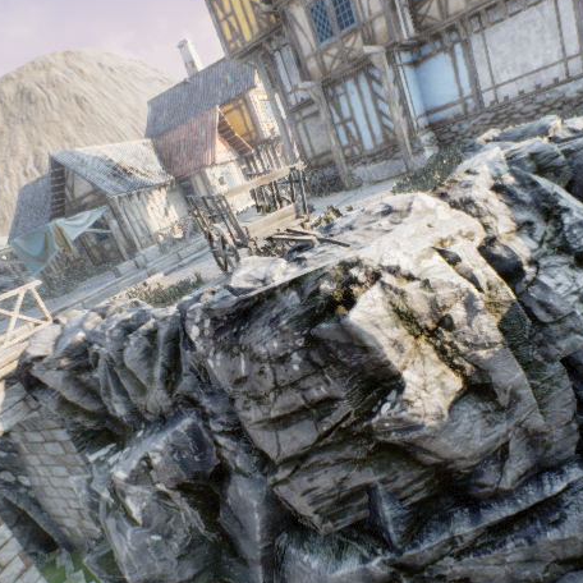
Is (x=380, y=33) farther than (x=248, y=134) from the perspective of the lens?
No

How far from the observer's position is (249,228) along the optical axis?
23.5ft

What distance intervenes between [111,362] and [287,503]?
13.9 feet

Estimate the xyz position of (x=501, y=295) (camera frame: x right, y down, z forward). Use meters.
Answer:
(3.12, 0.07, 6.09)

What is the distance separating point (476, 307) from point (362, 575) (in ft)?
14.7

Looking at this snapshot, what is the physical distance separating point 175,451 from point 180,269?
21.5 feet

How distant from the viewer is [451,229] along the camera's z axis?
20.5ft

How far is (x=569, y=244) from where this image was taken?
263 inches

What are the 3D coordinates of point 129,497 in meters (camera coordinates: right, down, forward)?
(-2.93, 3.74, 7.44)

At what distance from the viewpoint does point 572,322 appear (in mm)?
5901

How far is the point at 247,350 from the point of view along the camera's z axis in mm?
6061

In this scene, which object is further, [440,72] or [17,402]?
[440,72]

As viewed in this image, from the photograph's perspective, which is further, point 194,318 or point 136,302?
point 136,302

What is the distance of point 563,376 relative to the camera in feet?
20.2

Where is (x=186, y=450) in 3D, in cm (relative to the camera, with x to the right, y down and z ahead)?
(-185, 279, 718)

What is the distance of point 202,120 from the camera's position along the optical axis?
2473 centimetres

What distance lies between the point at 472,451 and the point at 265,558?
3968 mm

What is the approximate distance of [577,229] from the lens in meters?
6.71

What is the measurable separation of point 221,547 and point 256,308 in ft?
15.9

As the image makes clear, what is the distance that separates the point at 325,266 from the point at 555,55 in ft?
39.8

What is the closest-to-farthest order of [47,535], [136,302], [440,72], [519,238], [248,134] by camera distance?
1. [519,238]
2. [136,302]
3. [47,535]
4. [440,72]
5. [248,134]

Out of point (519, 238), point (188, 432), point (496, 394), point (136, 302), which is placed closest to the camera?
point (496, 394)

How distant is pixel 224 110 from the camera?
27.8 meters
